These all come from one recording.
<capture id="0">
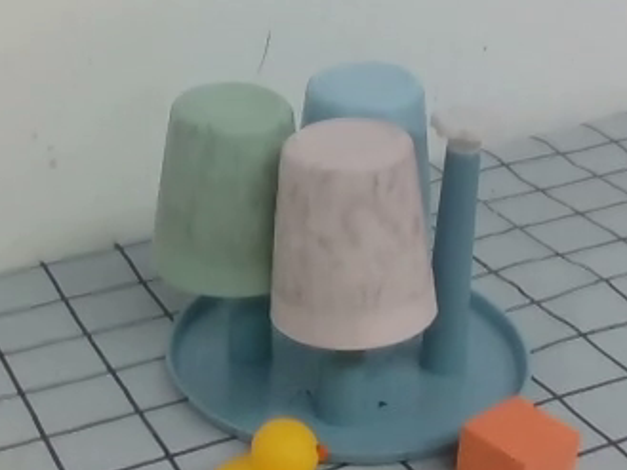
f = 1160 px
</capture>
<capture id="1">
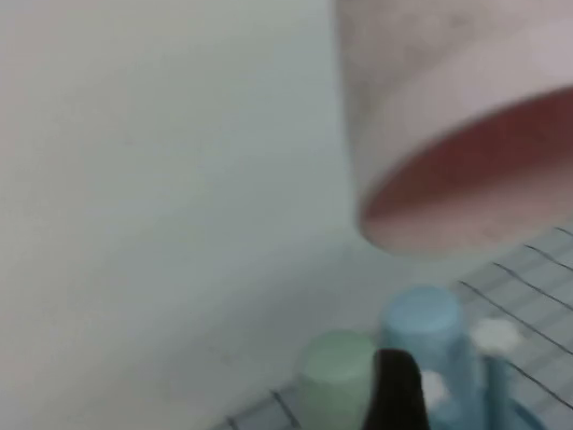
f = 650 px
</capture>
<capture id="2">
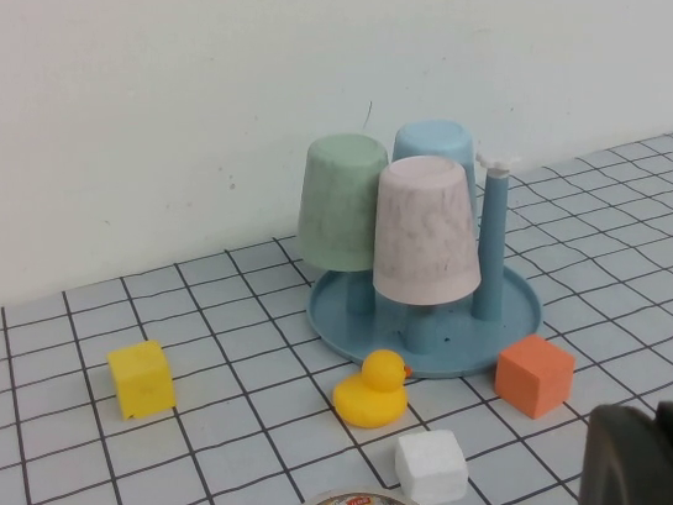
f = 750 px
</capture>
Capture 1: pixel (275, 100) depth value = 21 inches
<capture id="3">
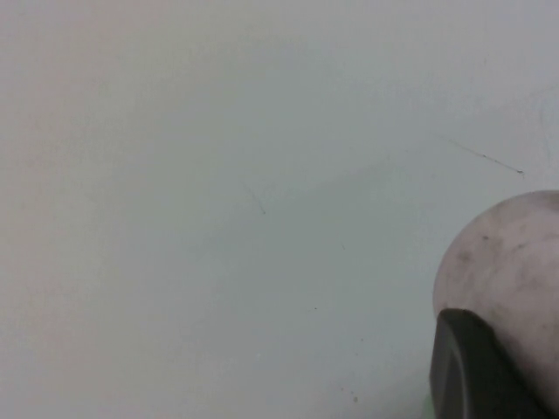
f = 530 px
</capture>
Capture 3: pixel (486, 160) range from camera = 22 inches
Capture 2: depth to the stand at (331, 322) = 24 inches
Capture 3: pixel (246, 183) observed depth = 19 inches
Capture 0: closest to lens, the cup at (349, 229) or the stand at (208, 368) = the cup
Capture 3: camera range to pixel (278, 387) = 21 inches
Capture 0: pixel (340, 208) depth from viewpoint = 19 inches
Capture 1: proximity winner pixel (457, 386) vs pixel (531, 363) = pixel (457, 386)
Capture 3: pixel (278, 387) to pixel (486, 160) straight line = 13 inches
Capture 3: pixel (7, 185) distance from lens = 17 inches
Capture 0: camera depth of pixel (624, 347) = 25 inches
